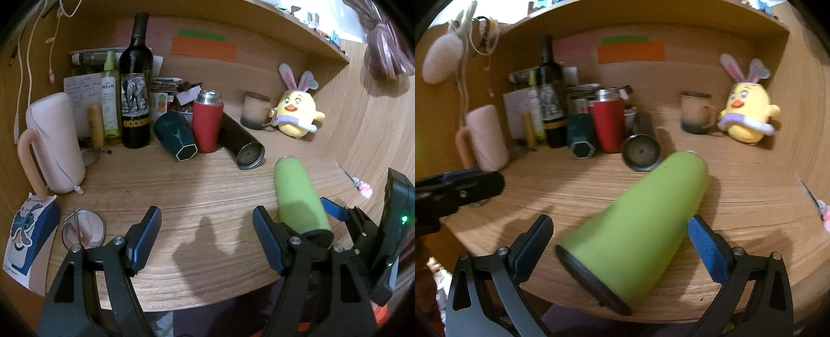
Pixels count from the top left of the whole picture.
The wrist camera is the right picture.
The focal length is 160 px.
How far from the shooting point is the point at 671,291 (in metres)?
0.097

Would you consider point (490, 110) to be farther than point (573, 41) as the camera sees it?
No

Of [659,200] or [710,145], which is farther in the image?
[710,145]

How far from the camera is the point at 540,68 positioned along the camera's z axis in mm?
295

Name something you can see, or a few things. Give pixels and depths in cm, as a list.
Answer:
- green cup (637, 228): 9.1 cm

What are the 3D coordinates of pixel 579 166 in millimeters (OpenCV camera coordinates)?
(-74, -10, 294)

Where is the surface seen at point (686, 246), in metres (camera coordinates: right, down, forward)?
(0.064, 0.072, 0.134)

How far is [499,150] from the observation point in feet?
0.963

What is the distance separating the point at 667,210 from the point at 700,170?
7.8 centimetres

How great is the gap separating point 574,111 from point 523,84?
7.75 inches

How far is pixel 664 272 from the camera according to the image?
0.374ft

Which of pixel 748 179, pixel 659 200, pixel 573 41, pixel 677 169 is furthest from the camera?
pixel 573 41

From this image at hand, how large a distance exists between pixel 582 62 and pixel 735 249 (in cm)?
57.7

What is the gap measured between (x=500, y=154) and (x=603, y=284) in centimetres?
36.8

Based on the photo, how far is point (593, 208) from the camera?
0.193 m

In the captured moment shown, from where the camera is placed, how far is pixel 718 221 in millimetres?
154

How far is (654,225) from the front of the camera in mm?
96

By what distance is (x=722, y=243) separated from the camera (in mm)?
70
